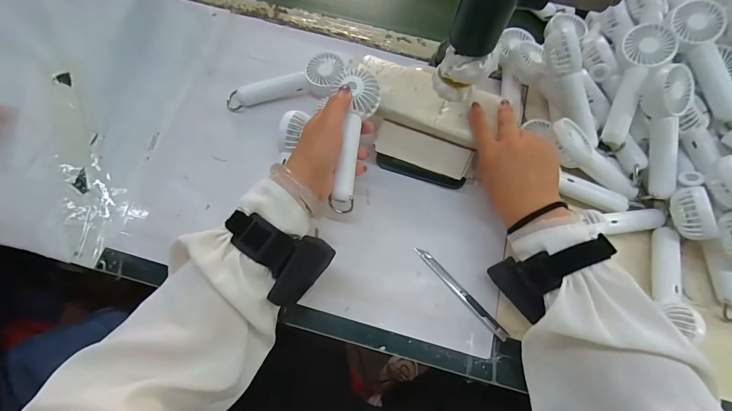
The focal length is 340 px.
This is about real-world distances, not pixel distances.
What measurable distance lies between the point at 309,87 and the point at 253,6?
0.606ft

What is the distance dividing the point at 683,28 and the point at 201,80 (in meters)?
0.612

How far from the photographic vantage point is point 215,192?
1.366 ft

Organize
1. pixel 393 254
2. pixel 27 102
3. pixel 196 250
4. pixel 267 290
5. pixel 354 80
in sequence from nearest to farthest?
pixel 196 250
pixel 267 290
pixel 354 80
pixel 393 254
pixel 27 102

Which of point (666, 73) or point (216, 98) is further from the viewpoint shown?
point (216, 98)

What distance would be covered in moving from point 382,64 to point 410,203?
0.183 m

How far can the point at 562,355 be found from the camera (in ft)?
1.045

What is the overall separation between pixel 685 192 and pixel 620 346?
0.235 meters

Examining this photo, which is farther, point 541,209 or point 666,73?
point 666,73

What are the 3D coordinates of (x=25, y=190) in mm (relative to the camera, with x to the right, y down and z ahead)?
(-408, -18, 407)

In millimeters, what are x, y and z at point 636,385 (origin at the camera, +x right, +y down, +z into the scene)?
(205, 137, 257)

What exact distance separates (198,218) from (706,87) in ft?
2.065

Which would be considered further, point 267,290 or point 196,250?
point 267,290

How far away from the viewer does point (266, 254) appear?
308mm

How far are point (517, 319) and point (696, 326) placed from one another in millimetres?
161

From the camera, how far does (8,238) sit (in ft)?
1.284

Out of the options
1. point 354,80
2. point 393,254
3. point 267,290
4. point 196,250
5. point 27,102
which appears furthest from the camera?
point 27,102

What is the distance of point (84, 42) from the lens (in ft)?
1.603

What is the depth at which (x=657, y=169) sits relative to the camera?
0.401m

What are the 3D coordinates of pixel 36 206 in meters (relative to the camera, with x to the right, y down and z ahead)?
(-0.390, 0.001, 0.400)

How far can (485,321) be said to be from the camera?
37.9cm

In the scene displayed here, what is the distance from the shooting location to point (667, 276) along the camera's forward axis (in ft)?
1.236

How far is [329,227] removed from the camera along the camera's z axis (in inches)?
16.21
